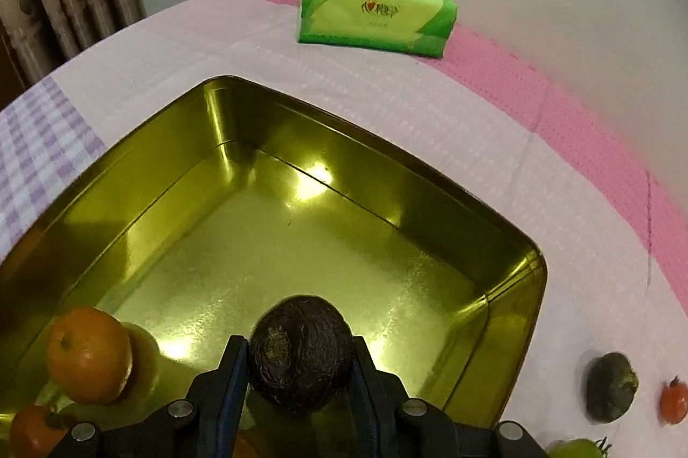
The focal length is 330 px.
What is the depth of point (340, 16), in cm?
21.8
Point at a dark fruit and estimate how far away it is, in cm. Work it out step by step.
Position in the image: (301, 347)
Edge pixels: (259, 391), (341, 316)
Span in the image = sqrt((341 - 259)^2 + (391 - 316)^2) = 111 px
Real span: about 3.8 cm
Distance from the camera = focal length * real span / span in the image = 330 * 3.8 / 111 = 11.3 cm
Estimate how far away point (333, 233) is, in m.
0.159
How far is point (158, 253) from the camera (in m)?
0.154
